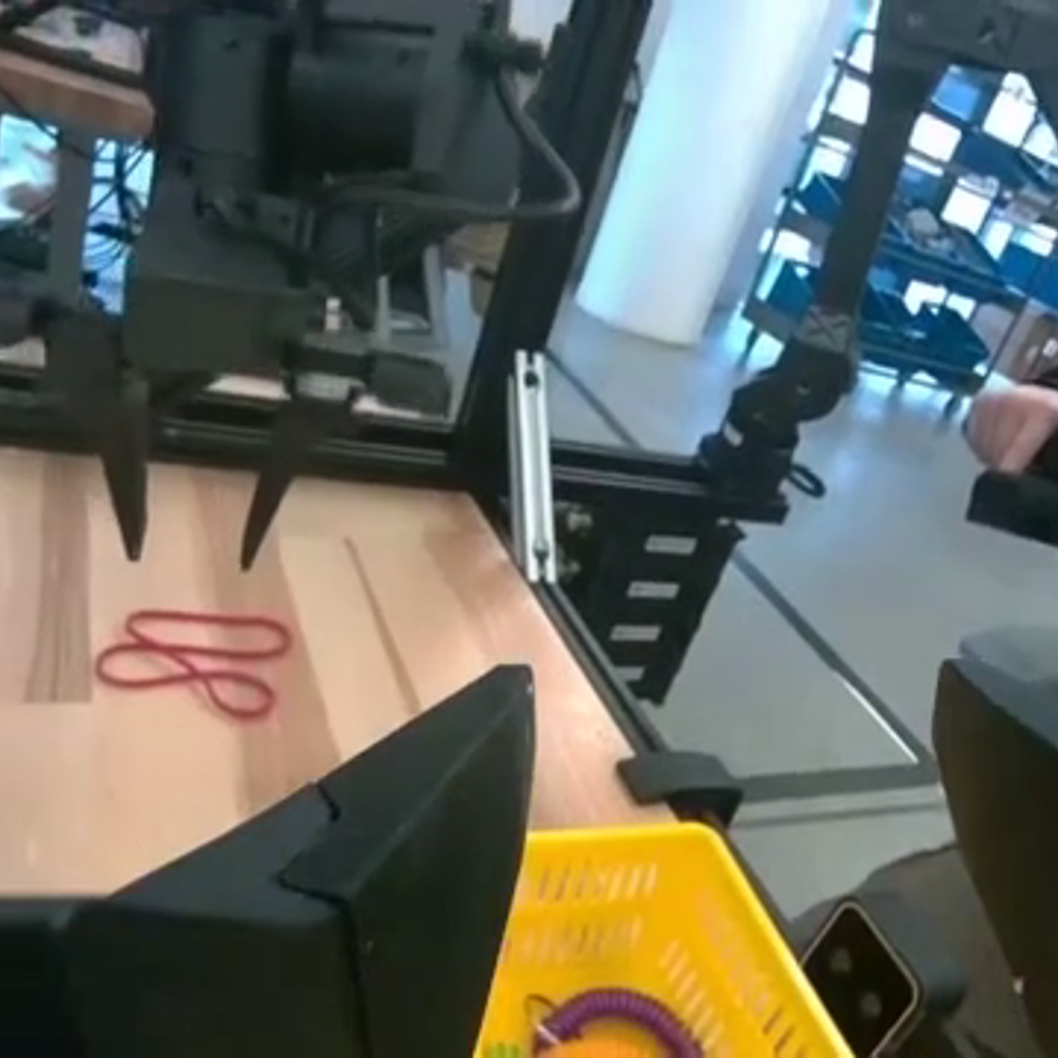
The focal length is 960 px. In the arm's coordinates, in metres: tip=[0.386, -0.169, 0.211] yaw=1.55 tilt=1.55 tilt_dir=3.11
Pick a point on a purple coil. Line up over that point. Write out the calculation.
Purple coil: at (606, 1003)
Spot straight below the gripper: below the picture
Offset right in the picture ~ 0.038 m
Offset up in the picture ~ 0.146 m
Picture right, in the arm's axes = (cos(yaw), sin(yaw)) = (cos(1.55), sin(1.55)) = (0.021, 1.000)
Picture up, in the arm's axes = (-sin(yaw), cos(yaw)) = (-1.000, 0.021)
Move = offset right * picture right + offset up * picture up = 0.038 * (0.021, 1.000) + 0.146 * (-1.000, 0.021) = (-0.145, 0.041) m
Target = tip + move = (0.386, -0.169) + (-0.145, 0.041) = (0.241, -0.128) m
Distance to move = sqrt((-0.145)**2 + 0.041**2) = 0.151 m
Lined up to begin with (within 0.02 m)? 0.151 >= 0.02, so no
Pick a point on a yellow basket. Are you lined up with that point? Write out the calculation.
Yellow basket: at (639, 915)
Spot straight below the gripper: below the picture
Offset right in the picture ~ 0.044 m
Offset up in the picture ~ 0.175 m
Picture right, in the arm's axes = (cos(yaw), sin(yaw)) = (cos(1.55), sin(1.55)) = (0.021, 1.000)
Picture up, in the arm's axes = (-sin(yaw), cos(yaw)) = (-1.000, 0.021)
Move = offset right * picture right + offset up * picture up = 0.044 * (0.021, 1.000) + 0.175 * (-1.000, 0.021) = (-0.174, 0.048) m
Target = tip + move = (0.386, -0.169) + (-0.174, 0.048) = (0.212, -0.121) m
Distance to move = sqrt((-0.174)**2 + 0.048**2) = 0.180 m
Lined up (within 0.02 m)? 0.180 >= 0.02, so no
